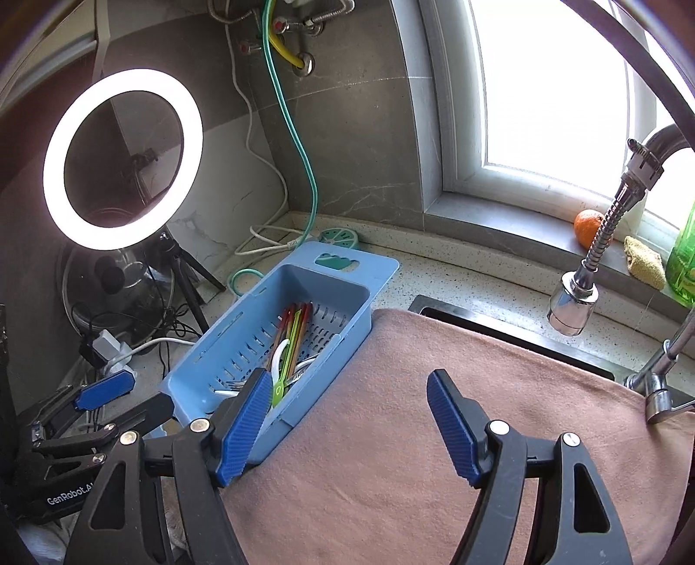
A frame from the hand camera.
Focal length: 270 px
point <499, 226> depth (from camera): 37.8 centimetres
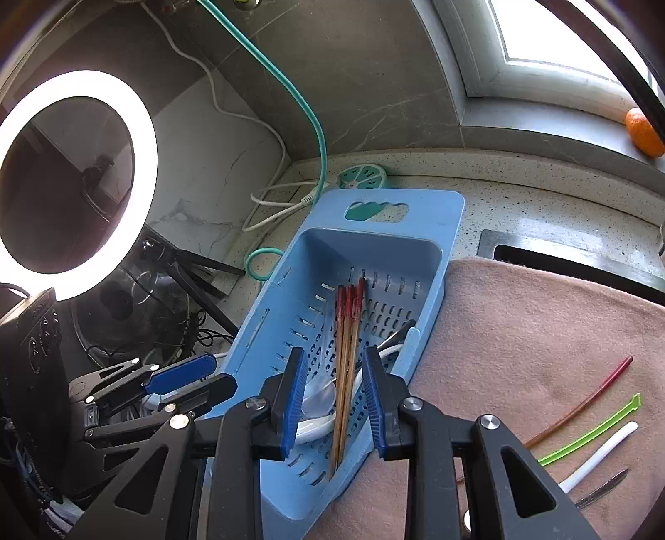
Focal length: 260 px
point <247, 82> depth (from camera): 32.6 centimetres
